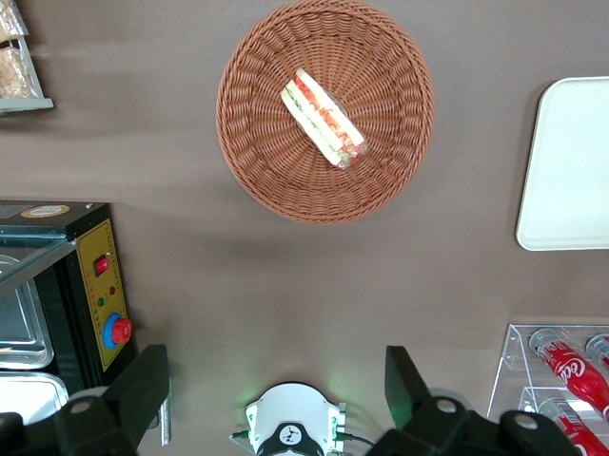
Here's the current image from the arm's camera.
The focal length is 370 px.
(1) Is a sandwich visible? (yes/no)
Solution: yes
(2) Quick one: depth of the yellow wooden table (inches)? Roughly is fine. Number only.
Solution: yellow wooden table not visible
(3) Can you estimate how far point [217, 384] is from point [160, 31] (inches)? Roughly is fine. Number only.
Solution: 25
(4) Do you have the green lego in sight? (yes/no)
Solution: no
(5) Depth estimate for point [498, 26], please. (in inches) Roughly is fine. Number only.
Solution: 20
